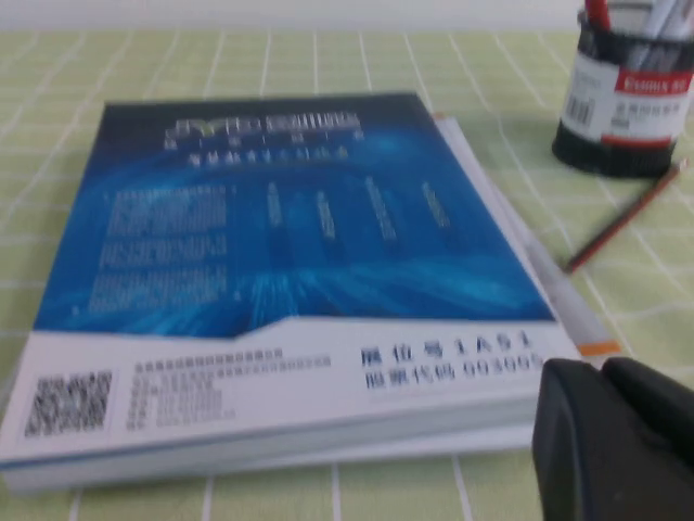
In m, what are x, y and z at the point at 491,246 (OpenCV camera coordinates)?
(0.073, -0.011, 0.315)

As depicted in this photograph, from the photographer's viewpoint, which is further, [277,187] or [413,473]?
[277,187]

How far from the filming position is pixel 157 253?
310 millimetres

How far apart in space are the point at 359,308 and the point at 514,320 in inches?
2.55

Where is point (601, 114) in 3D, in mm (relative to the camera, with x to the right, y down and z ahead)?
(171, -102, 435)

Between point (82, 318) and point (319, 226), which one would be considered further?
point (319, 226)

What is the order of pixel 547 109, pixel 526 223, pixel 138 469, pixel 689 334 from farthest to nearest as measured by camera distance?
pixel 547 109, pixel 526 223, pixel 689 334, pixel 138 469

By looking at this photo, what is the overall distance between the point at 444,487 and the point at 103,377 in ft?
0.447

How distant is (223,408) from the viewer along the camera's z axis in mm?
238

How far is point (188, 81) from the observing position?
1.950 feet

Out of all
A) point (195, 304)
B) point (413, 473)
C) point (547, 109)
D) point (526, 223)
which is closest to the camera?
point (413, 473)

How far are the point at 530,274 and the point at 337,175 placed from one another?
12.3cm

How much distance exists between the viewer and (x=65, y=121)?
1.718 ft

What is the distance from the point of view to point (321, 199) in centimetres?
34.9

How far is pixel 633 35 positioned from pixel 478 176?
12.7cm

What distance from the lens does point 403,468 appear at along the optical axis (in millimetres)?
261

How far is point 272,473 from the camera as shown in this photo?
258mm

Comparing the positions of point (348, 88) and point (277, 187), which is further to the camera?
point (348, 88)

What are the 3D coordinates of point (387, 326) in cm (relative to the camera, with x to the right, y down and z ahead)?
(2.0, 2.4, 27.1)

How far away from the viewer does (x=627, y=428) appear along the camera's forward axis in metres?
0.090

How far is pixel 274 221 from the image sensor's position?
33.1cm

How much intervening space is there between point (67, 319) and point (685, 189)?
39.2cm

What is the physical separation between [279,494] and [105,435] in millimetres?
68
